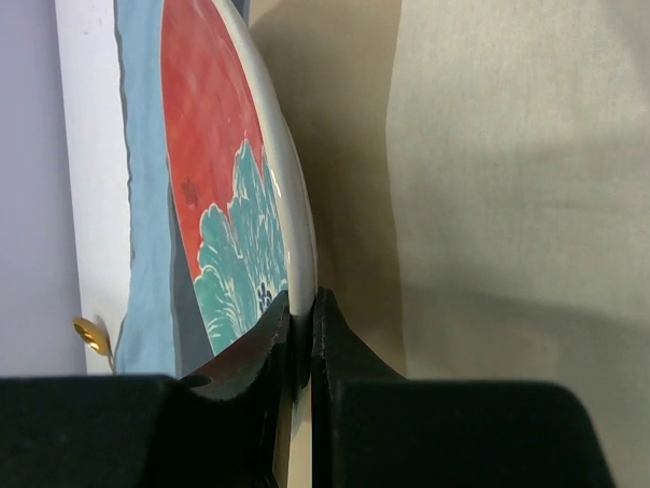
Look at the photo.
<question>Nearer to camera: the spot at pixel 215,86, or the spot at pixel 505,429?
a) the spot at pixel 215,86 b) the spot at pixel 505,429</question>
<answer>b) the spot at pixel 505,429</answer>
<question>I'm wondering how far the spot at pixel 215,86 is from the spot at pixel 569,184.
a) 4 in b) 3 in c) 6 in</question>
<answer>c) 6 in</answer>
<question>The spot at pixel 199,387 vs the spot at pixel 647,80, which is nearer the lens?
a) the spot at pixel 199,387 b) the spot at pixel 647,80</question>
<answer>a) the spot at pixel 199,387</answer>
